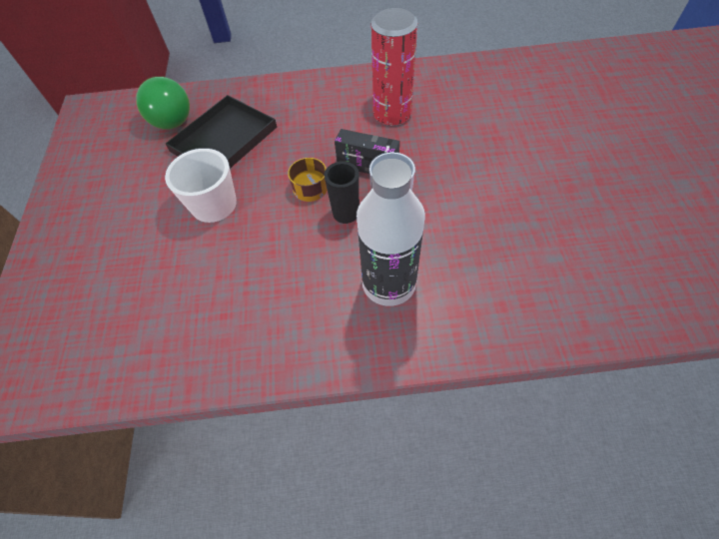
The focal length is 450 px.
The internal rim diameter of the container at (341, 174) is 3.0 cm.
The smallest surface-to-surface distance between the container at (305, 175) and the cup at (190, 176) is 6.6 cm.
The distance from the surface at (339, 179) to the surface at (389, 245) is 16.4 cm.
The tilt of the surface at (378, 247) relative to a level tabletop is 90 deg.
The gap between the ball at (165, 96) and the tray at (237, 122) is 1.0 cm.
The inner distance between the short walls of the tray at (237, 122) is 11.4 cm.
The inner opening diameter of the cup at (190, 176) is 6.2 cm.
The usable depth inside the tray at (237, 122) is 1.3 cm.
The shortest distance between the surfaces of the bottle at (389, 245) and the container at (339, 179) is 6.0 cm.
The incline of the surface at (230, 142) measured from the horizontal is 0 deg.
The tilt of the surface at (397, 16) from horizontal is 0 deg.
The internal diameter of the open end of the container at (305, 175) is 4.3 cm.
